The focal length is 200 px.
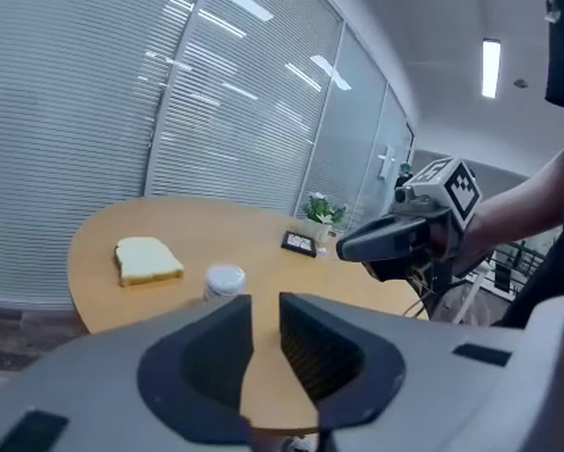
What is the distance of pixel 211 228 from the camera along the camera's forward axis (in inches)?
24.07

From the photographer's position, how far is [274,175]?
130.2 cm

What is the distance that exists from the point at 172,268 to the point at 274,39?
1.306 metres

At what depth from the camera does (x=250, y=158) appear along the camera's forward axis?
1128mm

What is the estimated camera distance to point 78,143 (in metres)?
0.530

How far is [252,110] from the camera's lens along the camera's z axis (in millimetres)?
996

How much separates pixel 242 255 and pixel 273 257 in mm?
87

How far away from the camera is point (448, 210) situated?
19.4 cm

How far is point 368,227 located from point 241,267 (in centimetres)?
29.6

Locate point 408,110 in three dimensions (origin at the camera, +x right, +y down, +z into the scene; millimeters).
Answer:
(1970, -1657, 2467)

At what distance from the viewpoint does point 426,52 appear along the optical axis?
173.2cm

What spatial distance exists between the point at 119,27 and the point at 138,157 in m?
0.595

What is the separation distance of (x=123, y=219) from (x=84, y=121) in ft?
1.772

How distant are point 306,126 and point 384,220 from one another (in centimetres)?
126.7

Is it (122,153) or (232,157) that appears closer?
(122,153)

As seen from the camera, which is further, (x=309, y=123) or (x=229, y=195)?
(x=309, y=123)

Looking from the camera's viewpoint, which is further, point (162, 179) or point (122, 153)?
point (162, 179)

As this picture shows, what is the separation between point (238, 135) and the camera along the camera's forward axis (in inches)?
39.98

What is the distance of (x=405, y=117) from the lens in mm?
2503

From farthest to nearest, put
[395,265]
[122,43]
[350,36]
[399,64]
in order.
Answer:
[399,64] → [350,36] → [122,43] → [395,265]

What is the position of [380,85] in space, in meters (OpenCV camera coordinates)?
(1.151, -1.515, 1.790)

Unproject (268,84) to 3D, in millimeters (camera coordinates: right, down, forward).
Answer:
(-68, -825, 982)

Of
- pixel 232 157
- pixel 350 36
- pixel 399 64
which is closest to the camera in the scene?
pixel 232 157
